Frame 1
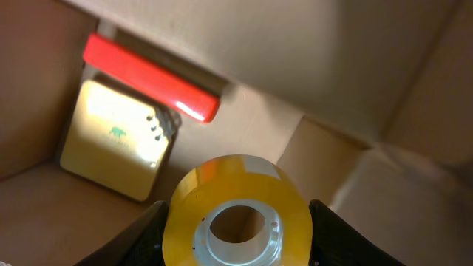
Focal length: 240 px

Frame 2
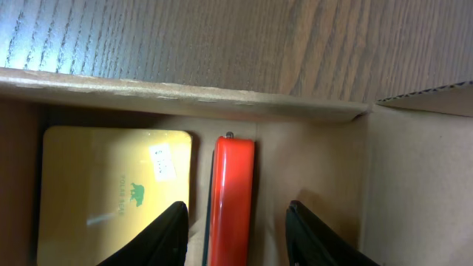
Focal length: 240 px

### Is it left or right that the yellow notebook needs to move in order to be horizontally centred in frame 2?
Right.

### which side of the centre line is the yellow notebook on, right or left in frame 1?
Left.

